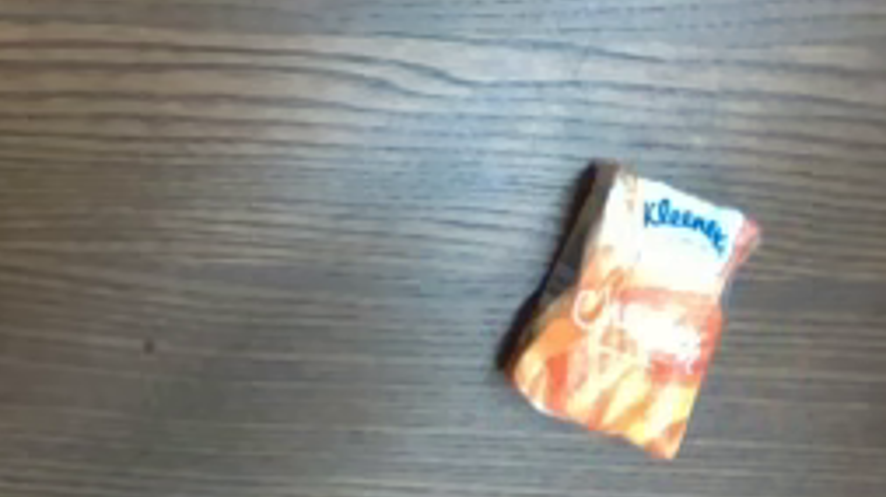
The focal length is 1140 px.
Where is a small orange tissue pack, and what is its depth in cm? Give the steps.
Pixel: (625, 327)
Opposite edges: (586, 425), (677, 190)
Apparent size = sqrt((677 - 586)^2 + (425 - 190)^2) = 252 px
Actual size ≈ 7.3 cm
Distance = focal length * actual size / apparent size = 1140 * 7.3 / 252 = 33.0 cm
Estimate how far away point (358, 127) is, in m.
0.352
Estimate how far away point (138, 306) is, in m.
0.349
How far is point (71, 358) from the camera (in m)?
0.349
